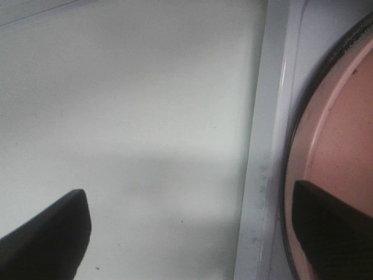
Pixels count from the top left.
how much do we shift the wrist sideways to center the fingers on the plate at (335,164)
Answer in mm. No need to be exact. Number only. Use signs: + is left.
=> -85
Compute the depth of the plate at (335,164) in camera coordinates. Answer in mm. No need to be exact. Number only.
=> 166
